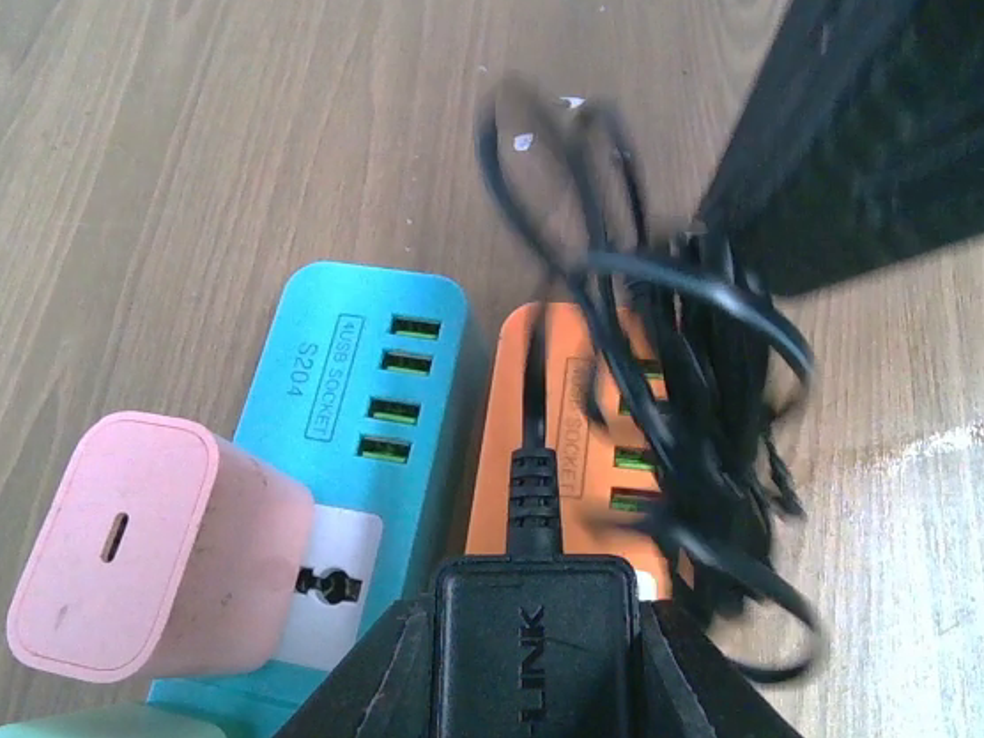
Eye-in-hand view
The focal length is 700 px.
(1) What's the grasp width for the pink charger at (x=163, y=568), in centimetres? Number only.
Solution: 4.8
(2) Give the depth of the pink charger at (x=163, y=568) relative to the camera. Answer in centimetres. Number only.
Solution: 11.0
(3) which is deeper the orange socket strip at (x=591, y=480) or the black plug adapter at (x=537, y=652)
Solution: orange socket strip
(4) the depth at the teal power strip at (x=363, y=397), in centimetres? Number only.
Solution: 16.4
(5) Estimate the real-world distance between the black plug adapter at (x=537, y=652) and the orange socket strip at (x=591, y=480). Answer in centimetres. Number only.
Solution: 7.4
